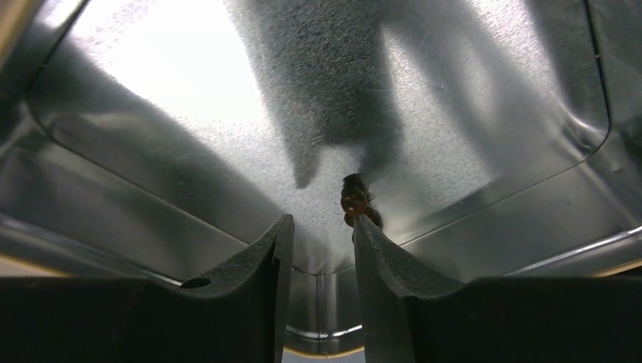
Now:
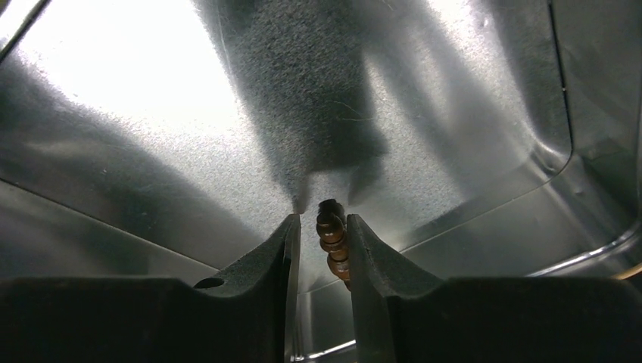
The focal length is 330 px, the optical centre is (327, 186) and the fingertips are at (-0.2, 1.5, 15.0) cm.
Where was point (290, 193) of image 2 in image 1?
[316, 166]
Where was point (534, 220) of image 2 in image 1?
[567, 201]
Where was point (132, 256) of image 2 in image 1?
[170, 224]
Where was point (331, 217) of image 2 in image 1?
[355, 191]
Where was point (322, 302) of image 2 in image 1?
[347, 283]
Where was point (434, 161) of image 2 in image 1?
[459, 135]
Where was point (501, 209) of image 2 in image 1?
[532, 190]
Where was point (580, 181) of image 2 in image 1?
[619, 158]
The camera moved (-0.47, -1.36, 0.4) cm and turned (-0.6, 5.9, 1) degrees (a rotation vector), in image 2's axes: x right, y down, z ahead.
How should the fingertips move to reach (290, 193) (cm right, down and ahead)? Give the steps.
Same point in image 1: (316, 166)
Lens distortion: small
Corrected for the turn = (316, 166) rotated by (0.6, -5.9, -1) degrees = (281, 163)
Shift in y = 163 - 193 = -30 px
Pixels from centre = 163 - 186 = -23 px
Depth = (focal length * move down - pixels from centre * move ahead) / shift = (330 * (-1.36) - (-23) * 0.4) / (-30) = (-448.8 - (-9.2)) / (-30) = -439.6 / (-30) = 14.7 cm
Right of the camera = (x - centre x) * depth / focal length = (290 - 327) * 14.7 / 330 = -1.6 cm
Down from the camera = (y - centre y) * depth / focal length = (193 - 186) * 14.7 / 330 = 0.3 cm
Offset = (right, down, depth) - fingertips = (-1.6, 0.3, 14.7) - (-0.2, 1.5, 15.0) = (-1.4, -1.2, -0.3) cm
If I closed now, would that point be between the fingertips? maybe
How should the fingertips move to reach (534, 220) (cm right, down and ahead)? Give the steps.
Same point in image 1: (567, 201)
Lens distortion: small
Corrected for the turn = (567, 201) rotated by (0.6, -5.9, -1) degrees = (519, 193)
Shift in y = 193 - 220 = -27 px
Pixels from centre = 193 - 186 = 7 px
Depth = (focal length * move down - pixels from centre * move ahead) / shift = (330 * (-1.36) - 7 * 0.4) / (-27) = (-448.8 - 2.8) / (-27) = -451.6 / (-27) = 16.7 cm
Right of the camera = (x - centre x) * depth / focal length = (534 - 327) * 16.7 / 330 = 10.5 cm
Down from the camera = (y - centre y) * depth / focal length = (220 - 186) * 16.7 / 330 = 1.7 cm
Offset = (right, down, depth) - fingertips = (10.5, 1.7, 16.7) - (-0.2, 1.5, 15.0) = (10.7, 0.2, 1.7) cm
If I closed now, would that point be between the fingertips? no
